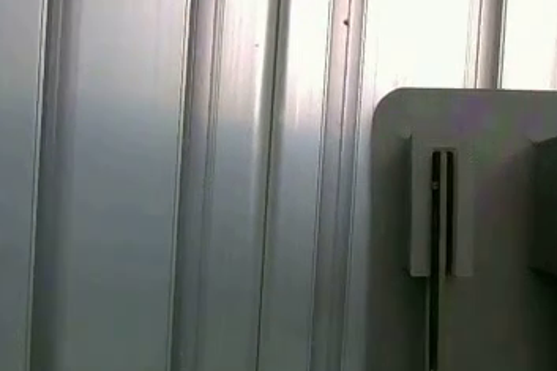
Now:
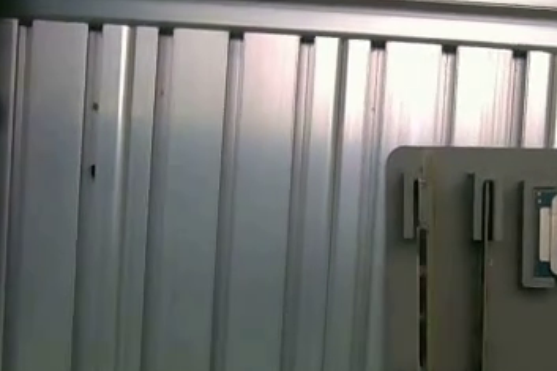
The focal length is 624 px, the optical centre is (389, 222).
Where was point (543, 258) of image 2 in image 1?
out of view
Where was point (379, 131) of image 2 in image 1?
[358, 58]
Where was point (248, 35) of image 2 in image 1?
out of view
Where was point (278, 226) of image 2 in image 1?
[157, 247]
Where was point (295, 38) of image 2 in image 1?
out of view
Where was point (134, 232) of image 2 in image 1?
out of view
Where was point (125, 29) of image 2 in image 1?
out of view
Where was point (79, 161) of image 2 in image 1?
out of view
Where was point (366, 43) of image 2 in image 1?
out of view
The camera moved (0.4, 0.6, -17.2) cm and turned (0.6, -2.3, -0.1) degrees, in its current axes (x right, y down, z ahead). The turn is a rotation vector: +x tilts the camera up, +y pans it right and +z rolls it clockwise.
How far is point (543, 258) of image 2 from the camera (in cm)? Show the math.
Same point in image 1: out of view, so can't triangulate
Depth ≈ 33.1 cm
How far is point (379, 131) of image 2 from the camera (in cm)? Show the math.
Same point in image 1: (358, 58)
Lens distortion: small
Without the rotation = (358, 58) rotated by (-0.6, 2.3, 0.1) degrees = (383, 65)
Shift in y = 65 − 131 = -66 px
Pixels from centre = 65 − 222 = -157 px
Depth = (focal length × move down − pixels from centre × move ahead) ÷ shift = (624 × 0.6 − (-157) × (-17.2)) ÷ (-66) = (374.4 − 2700.4) ÷ (-66) = -2326 ÷ (-66) = 35.2 cm
